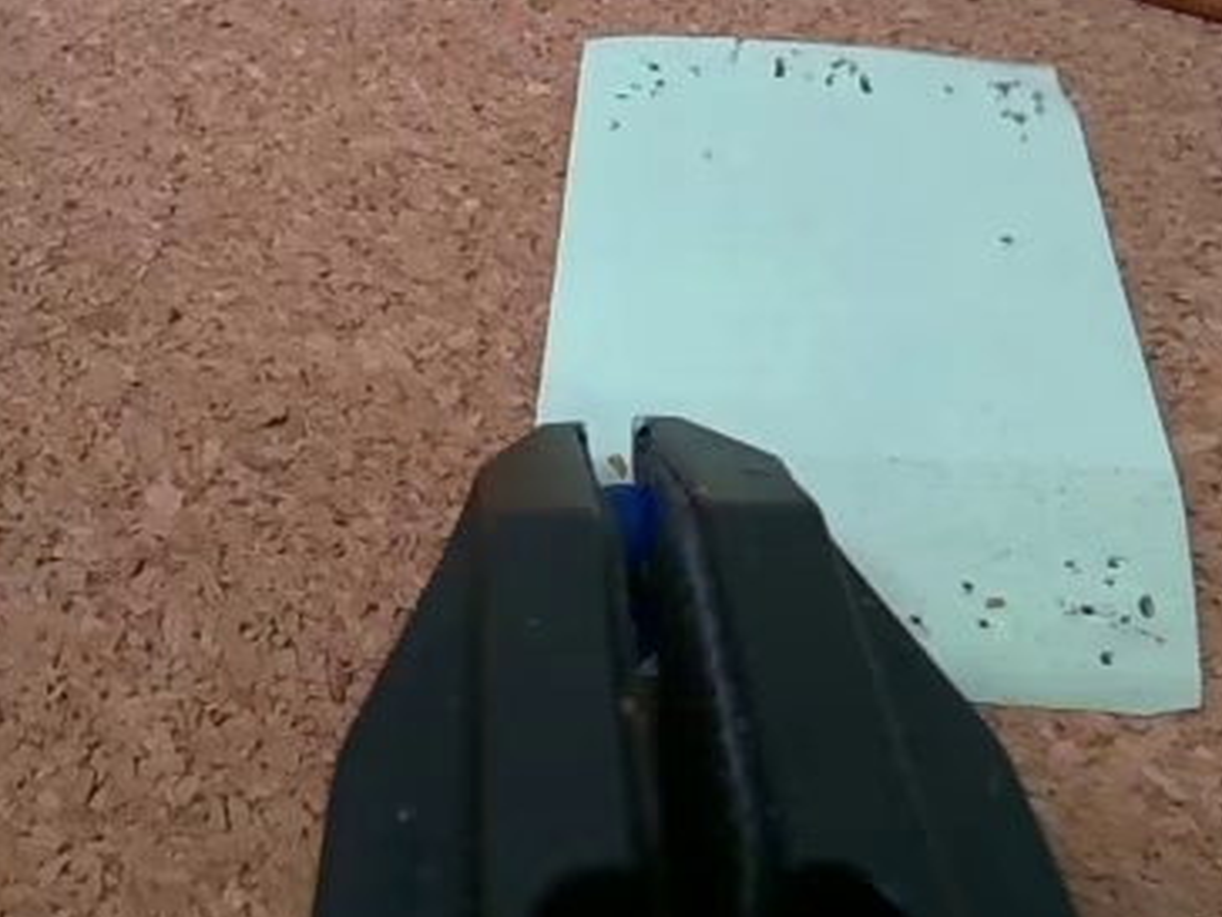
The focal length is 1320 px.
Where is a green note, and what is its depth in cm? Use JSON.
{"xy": [837, 253], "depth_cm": 12.6}
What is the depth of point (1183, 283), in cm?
12.3
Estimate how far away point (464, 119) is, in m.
0.139
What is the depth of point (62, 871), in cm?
9.0
